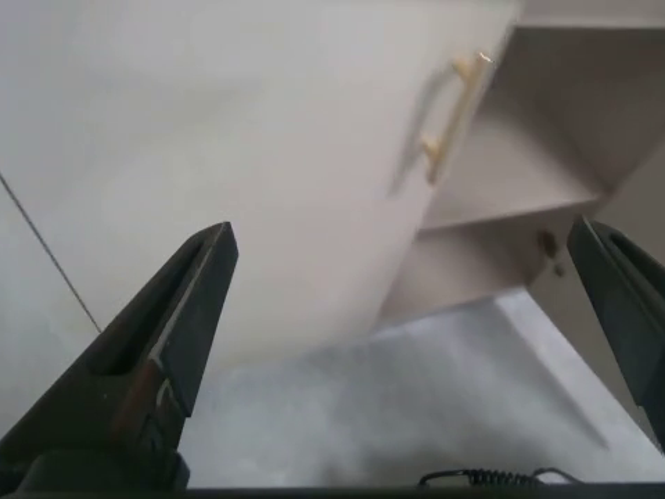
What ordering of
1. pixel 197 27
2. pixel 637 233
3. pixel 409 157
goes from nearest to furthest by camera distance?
pixel 197 27
pixel 409 157
pixel 637 233

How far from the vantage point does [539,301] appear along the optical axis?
89.3 cm

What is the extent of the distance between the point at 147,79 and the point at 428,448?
79.0 centimetres

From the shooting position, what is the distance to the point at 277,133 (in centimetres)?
35.5

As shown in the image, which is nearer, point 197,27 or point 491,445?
point 197,27

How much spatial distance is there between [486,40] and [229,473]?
2.443 ft

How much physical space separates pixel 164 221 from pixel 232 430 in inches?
20.66

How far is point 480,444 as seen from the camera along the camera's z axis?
0.852m

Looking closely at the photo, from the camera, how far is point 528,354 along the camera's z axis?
0.979 m

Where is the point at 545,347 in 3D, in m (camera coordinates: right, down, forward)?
(0.493, 0.226, 0.997)

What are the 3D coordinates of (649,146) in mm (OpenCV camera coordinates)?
(473, -155, 629)

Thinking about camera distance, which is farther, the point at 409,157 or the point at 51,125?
the point at 409,157

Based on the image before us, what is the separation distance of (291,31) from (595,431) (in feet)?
3.267

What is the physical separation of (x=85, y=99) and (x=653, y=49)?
712 millimetres

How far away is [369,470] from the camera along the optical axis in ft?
2.624

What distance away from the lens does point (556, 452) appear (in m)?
0.863

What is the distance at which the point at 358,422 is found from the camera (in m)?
0.845

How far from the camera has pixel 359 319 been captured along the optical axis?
763 millimetres

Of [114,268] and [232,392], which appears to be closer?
[114,268]

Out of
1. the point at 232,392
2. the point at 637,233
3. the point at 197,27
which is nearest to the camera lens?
the point at 197,27

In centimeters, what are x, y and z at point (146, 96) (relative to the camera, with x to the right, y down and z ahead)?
(-11.5, -9.5, 29.1)

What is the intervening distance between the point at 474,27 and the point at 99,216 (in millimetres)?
326

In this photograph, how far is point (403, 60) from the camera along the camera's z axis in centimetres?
32.7
